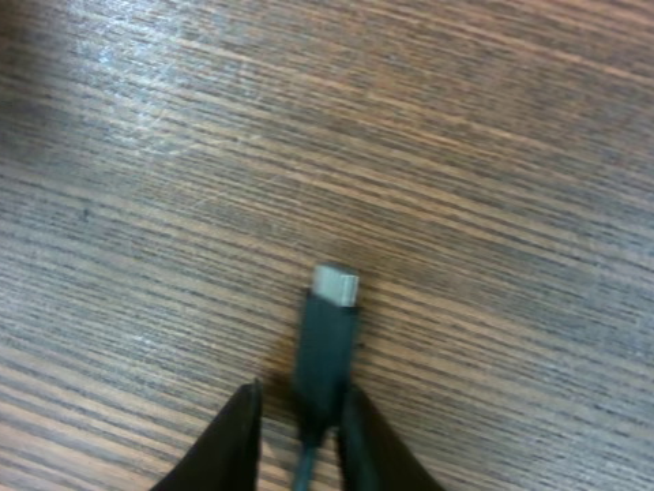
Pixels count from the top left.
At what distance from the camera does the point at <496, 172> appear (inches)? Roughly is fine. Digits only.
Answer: 3
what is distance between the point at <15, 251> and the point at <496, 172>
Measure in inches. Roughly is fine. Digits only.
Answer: 4
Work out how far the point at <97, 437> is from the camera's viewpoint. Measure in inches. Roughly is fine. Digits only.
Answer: 4
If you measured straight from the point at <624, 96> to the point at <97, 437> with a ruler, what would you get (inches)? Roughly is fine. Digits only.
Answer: 5
